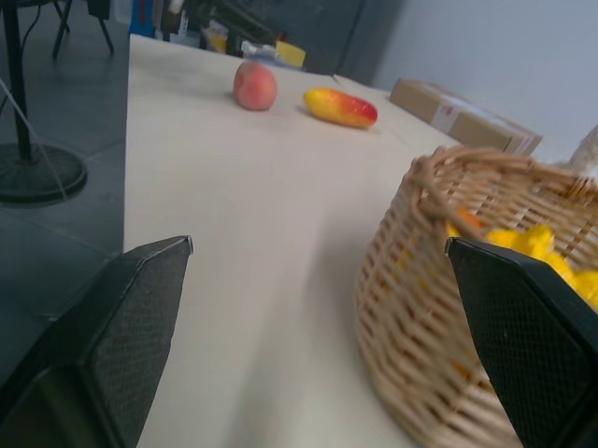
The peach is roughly 52 millimetres across.
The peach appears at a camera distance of 449 millimetres.
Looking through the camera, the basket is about 163 millimetres away.
